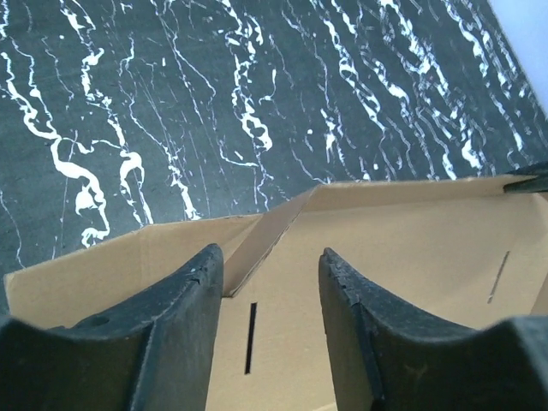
Work out how far the surface at [199, 160] is from the surface at [47, 116]. Give it in inches. Answer: It comes to 5.0 inches.
Can you tell if the surface at [199, 160] is more than 7 inches away from the camera? Return a boolean. Answer: True
Along the viewing direction, how far away is the surface at [129, 134] (inches)? Answer: 12.7 inches.
